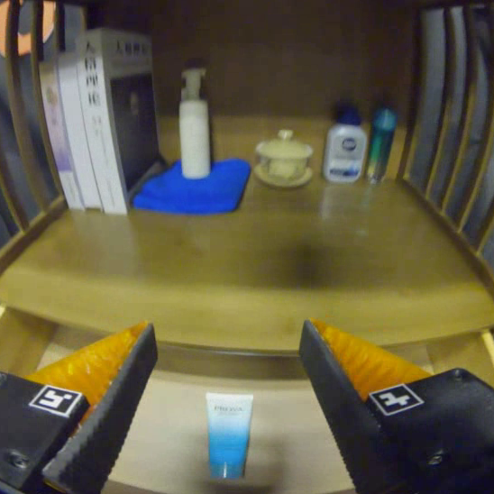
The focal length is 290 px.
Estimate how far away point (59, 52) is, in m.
0.243
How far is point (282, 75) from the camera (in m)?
0.387
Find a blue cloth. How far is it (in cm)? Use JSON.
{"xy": [192, 189], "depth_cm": 38.7}
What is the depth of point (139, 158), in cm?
39.3
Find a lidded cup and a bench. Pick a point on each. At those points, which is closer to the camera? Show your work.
Lidded cup: at (283, 158), depth ≈ 38.8 cm
Bench: at (242, 282), depth ≈ 25.1 cm
Comparison: 25.1 < 38.8
Answer: bench
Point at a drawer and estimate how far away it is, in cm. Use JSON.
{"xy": [8, 340], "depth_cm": 21.0}
